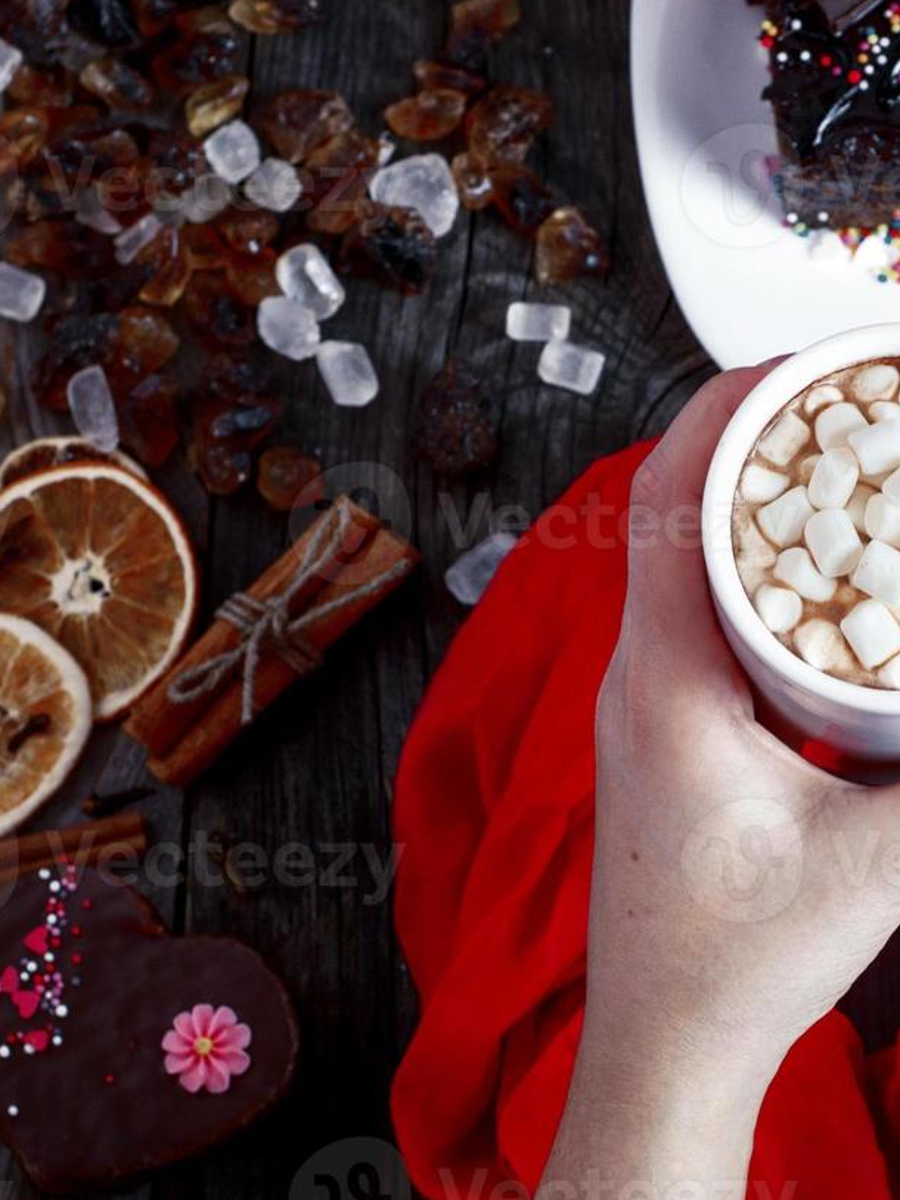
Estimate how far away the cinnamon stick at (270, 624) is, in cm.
74.7
